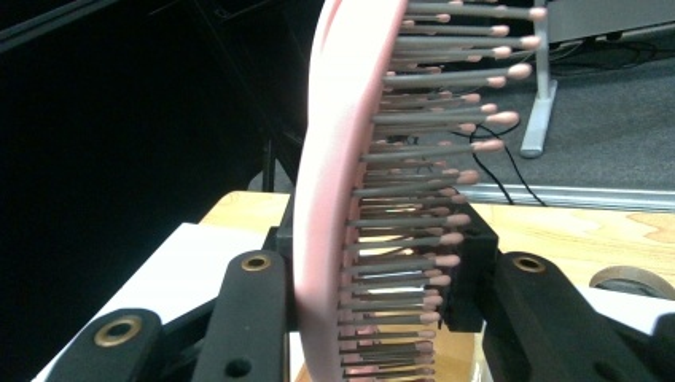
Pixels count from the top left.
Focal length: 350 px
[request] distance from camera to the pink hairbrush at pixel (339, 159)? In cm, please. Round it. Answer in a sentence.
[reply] Measured from the camera, the pink hairbrush at pixel (339, 159) is 6 cm away.
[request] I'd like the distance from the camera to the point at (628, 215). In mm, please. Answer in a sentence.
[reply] The camera is separated from the point at (628, 215) by 296 mm.
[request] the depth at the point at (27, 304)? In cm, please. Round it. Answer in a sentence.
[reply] In camera coordinates, the point at (27, 304) has a depth of 93 cm.
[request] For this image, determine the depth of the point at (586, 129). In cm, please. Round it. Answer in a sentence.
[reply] The point at (586, 129) has a depth from the camera of 124 cm.
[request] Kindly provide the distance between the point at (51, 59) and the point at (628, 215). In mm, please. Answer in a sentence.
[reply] The actual distance between the point at (51, 59) and the point at (628, 215) is close to 1244 mm.
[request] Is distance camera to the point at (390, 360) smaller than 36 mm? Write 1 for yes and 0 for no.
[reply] 0
